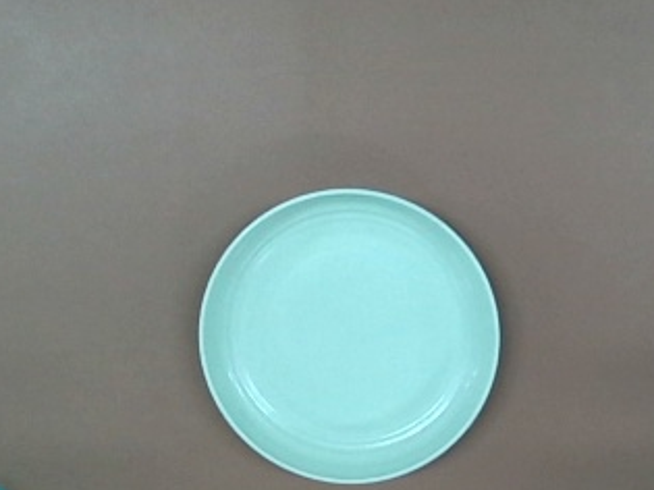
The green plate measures 201 mm across.
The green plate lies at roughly 551 mm from the camera.
